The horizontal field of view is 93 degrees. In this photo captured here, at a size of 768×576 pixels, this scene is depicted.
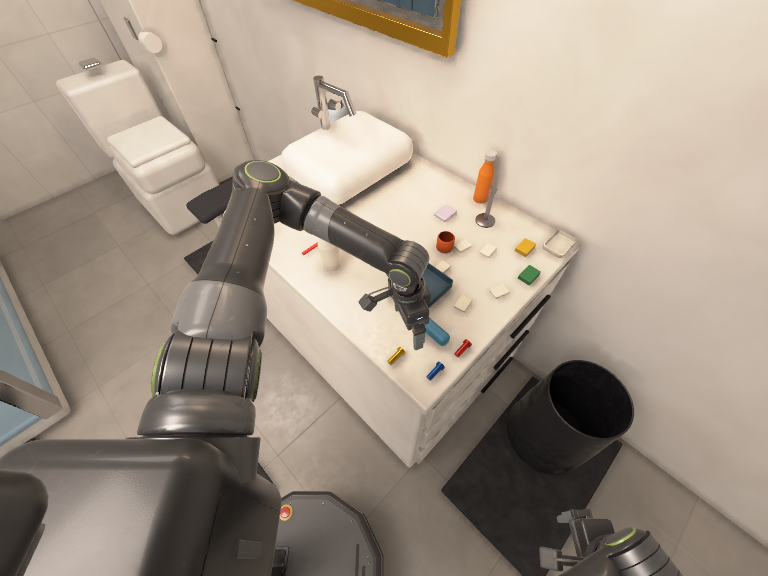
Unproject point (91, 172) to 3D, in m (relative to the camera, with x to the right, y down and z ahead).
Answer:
(-2.225, -0.879, 2.772)

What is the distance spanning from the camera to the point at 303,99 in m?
1.873

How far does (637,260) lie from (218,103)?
8.383 feet

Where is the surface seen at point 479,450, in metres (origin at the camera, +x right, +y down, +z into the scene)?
(0.415, 0.707, 1.585)

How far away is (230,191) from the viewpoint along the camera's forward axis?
1.331m

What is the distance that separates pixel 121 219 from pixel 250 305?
106.93 inches

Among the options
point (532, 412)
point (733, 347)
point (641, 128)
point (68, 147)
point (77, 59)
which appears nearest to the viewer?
point (641, 128)

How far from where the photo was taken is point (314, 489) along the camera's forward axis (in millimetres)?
1528

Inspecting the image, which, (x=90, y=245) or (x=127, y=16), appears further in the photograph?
(x=90, y=245)

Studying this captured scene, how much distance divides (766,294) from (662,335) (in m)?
0.311

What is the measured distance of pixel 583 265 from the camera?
1.237 meters

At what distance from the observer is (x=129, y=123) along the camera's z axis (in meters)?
2.300

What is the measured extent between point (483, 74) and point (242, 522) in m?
1.224

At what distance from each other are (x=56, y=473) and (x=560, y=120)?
1.208m

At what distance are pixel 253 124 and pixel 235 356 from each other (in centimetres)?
252.1

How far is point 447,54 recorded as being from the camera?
3.577 ft

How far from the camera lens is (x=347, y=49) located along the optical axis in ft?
4.730

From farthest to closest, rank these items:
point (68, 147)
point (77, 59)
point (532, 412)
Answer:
1. point (68, 147)
2. point (77, 59)
3. point (532, 412)

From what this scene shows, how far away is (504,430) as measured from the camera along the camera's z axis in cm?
163.2

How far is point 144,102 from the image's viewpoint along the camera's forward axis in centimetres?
229.3

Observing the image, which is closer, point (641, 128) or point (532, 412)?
point (641, 128)

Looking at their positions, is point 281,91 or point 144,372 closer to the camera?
point 144,372

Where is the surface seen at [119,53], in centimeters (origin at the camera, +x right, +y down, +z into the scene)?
(-181.2, -160.7, 249.6)
